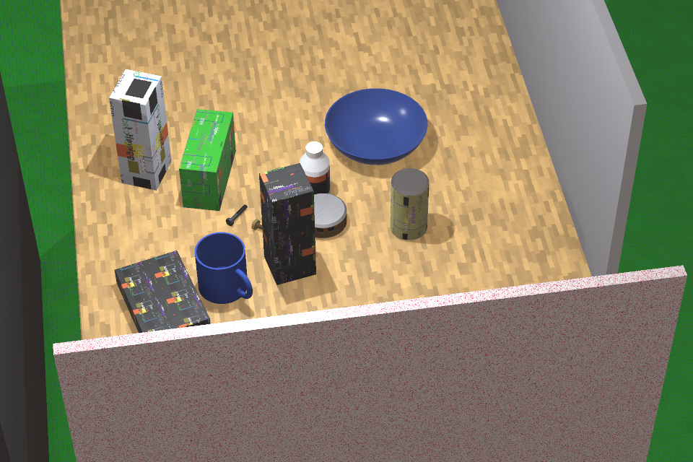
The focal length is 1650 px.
Along the viewing direction, how far away is the bolt at column 236, row 215?
1) 5.38 meters 2) 2.95 meters
2)
what's the real distance the can at column 329, row 215 to the box at column 161, row 294
1) 0.70 meters 2) 0.08 meters 3) 0.16 meters 4) 0.34 meters
4)
camera to pixel column 146, row 321 distance pls
1) 2.75 meters 2) 1.40 meters 3) 10.57 meters 4) 5.39 meters
1)
